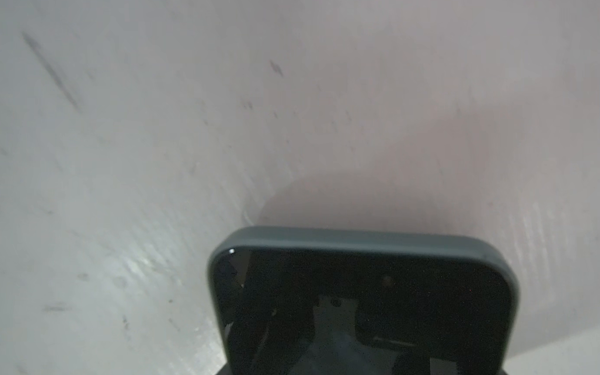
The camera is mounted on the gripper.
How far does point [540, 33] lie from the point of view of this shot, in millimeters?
58 mm.
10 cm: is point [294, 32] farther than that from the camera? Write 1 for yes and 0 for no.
0
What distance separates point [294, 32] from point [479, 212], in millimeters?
61 mm.
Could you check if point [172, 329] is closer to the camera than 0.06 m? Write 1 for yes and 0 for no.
0
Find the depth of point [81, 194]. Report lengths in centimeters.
8.5 cm.
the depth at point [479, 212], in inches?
2.8 in.
